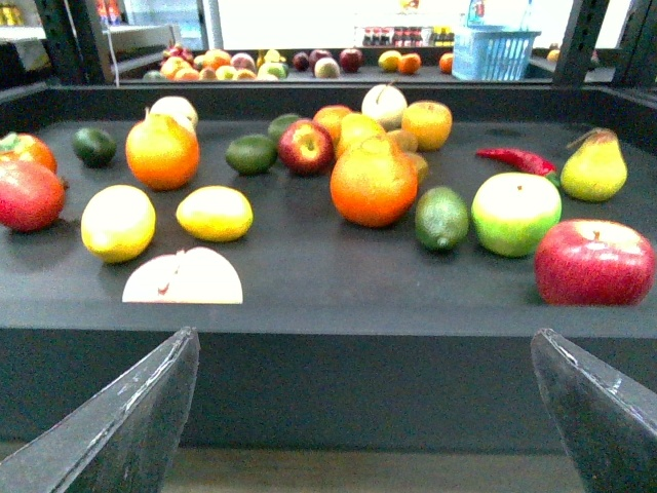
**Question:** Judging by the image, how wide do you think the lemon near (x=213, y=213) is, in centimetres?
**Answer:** 8.2 cm

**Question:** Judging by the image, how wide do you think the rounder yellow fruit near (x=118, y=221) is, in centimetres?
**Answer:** 6.8 cm

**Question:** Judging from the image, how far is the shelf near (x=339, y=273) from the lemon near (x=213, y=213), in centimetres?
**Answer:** 14.7 cm

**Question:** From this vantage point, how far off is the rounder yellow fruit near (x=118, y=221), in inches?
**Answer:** 15.4 in

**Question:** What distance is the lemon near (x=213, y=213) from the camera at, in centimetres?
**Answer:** 42.7 cm

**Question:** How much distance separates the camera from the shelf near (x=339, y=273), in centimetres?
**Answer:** 40.3 cm

